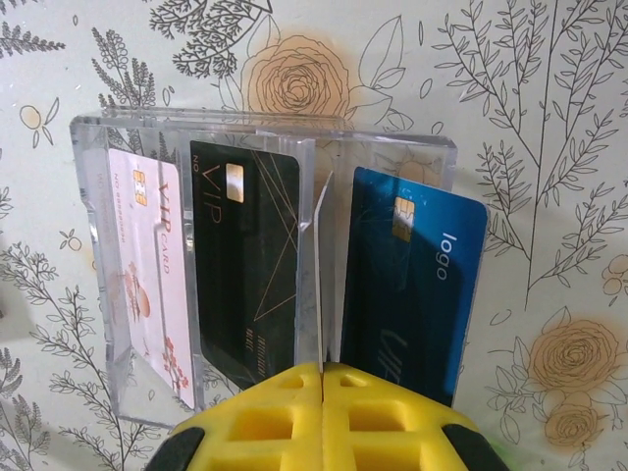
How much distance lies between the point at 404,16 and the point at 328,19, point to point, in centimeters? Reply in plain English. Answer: From the point at 404,16 to the point at 328,19 it is 3 cm.
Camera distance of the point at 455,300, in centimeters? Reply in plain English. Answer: From the viewpoint of this photo, the point at 455,300 is 9 cm away.
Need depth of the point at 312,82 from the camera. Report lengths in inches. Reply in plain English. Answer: The point at 312,82 sits 6 in from the camera.
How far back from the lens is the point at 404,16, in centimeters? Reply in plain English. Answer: From the lens, the point at 404,16 is about 14 cm away.
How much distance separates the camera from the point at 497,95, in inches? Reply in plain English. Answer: The depth of the point at 497,95 is 6 in.
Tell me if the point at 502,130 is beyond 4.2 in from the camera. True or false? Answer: True
